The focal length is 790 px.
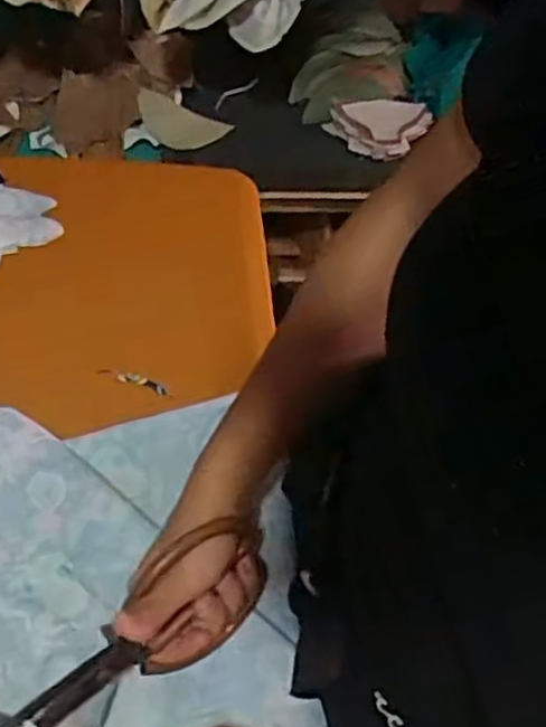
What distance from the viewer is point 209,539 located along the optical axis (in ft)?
1.466

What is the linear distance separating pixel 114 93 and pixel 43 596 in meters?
0.557

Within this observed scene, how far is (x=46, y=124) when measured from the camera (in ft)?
2.774

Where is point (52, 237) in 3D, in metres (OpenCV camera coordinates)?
(-0.197, -0.113, 0.679)

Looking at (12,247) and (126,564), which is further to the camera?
(12,247)

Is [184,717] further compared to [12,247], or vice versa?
[12,247]

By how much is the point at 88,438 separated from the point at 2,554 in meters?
0.101

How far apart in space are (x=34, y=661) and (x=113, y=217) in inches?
14.72

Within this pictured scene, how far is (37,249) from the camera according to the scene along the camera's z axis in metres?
0.673

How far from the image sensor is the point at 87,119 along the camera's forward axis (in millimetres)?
847

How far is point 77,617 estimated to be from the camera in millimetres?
534

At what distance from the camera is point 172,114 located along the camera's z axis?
86.1cm

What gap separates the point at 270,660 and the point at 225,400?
0.183 metres

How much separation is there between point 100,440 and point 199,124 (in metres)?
0.429

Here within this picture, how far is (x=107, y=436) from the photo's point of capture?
588 millimetres

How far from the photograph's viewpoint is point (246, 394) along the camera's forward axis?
0.466m

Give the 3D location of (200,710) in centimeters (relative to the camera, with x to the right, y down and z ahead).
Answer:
(-4.8, 21.9, 52.1)

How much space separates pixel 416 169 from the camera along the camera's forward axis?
42.8 cm

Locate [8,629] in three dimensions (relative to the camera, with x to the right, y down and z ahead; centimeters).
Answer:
(-17.7, 17.5, 52.3)

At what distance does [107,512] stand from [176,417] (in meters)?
0.087
